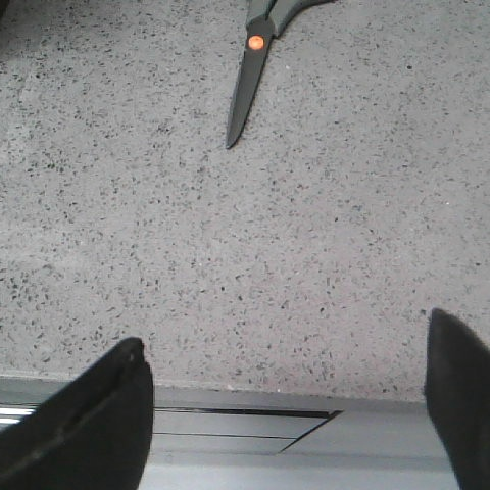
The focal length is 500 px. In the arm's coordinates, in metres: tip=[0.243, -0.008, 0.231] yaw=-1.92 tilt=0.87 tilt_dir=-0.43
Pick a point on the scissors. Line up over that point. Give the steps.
Scissors: at (261, 19)
Where the gripper would land: (270, 440)
Gap right in the picture ≈ -0.007 m
Gap up in the picture ≈ 0.256 m
Picture right, in the arm's axes = (cos(yaw), sin(yaw)) = (cos(-1.92), sin(-1.92)) = (-0.342, -0.940)
Picture up, in the arm's axes = (-sin(yaw), cos(yaw)) = (0.940, -0.342)
Move = gap right × picture right + gap up × picture up = -0.007 × (-0.342, -0.940) + 0.256 × (0.940, -0.342) = (0.243, -0.081) m
Goal = tip + move = (0.243, -0.008) + (0.243, -0.081) = (0.486, -0.089) m
Distance to move = √(0.243² + (-0.081)²) = 0.256 m
Lined up to begin with (within 0.02 m)? 0.256 ≥ 0.02, so no
